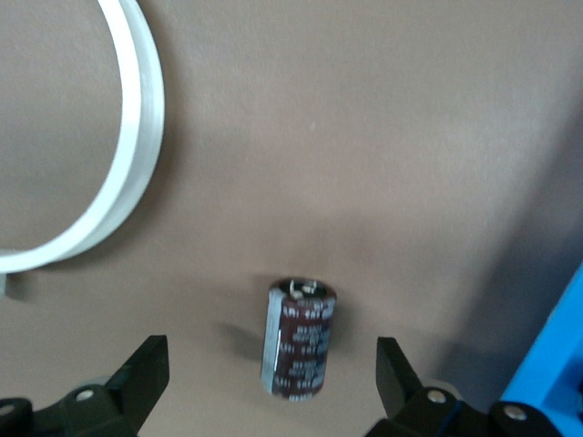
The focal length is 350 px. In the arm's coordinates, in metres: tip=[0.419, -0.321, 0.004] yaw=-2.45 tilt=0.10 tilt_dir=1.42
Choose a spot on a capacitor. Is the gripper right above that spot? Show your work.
Capacitor: pixel (300, 339)
Where the gripper would land: (272, 355)
Offset right in the picture ≈ 0.014 m
Offset up in the picture ≈ 0.017 m
Picture right, in the arm's axes = (cos(yaw), sin(yaw)) = (cos(-2.45), sin(-2.45)) = (-0.770, -0.638)
Picture up, in the arm's axes = (-sin(yaw), cos(yaw)) = (0.638, -0.770)
Move = offset right × picture right + offset up × picture up = 0.014 × (-0.770, -0.638) + 0.017 × (0.638, -0.770) = (0.000, -0.022) m
New position = tip + move = (0.419, -0.321) + (0.000, -0.022) = (0.419, -0.343) m
Distance to move = √(0.000² + (-0.022)²) = 0.022 m
Lined up (within 0.02 m)? 0.022 ≥ 0.02, so no
